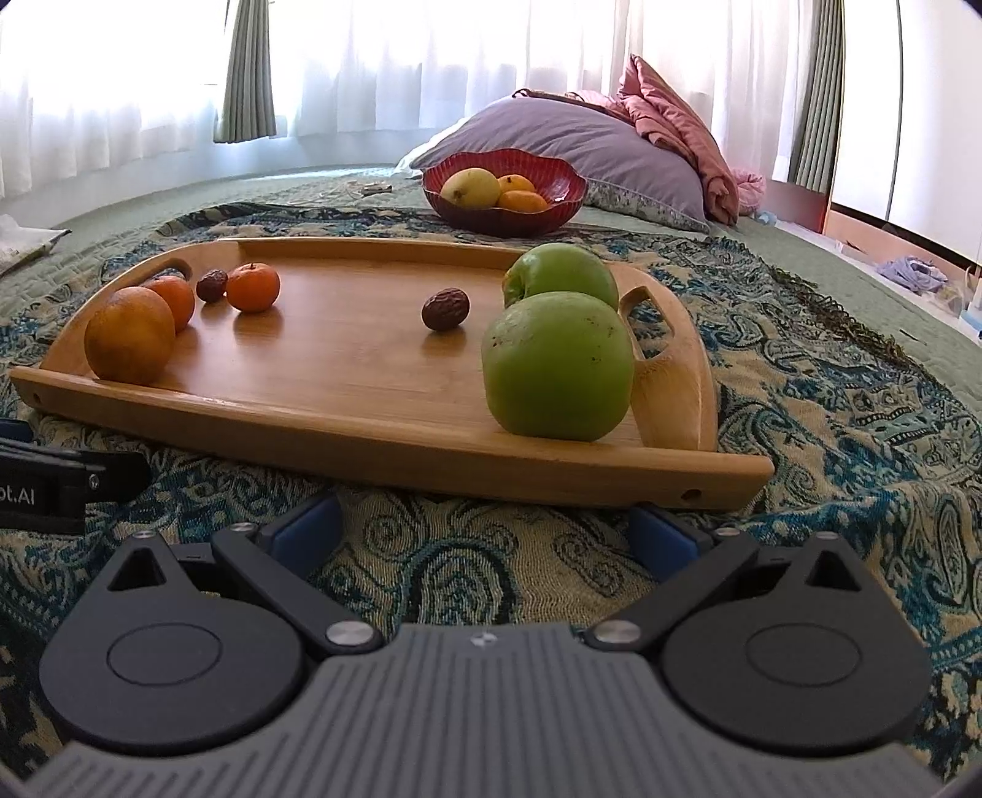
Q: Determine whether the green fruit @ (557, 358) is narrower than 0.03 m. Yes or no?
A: no
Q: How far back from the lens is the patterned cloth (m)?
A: 0.183 m, roughly.
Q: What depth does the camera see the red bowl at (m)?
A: Depth: 0.596 m.
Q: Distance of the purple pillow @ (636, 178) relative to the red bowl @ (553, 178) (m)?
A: Around 0.319 m, point to point.
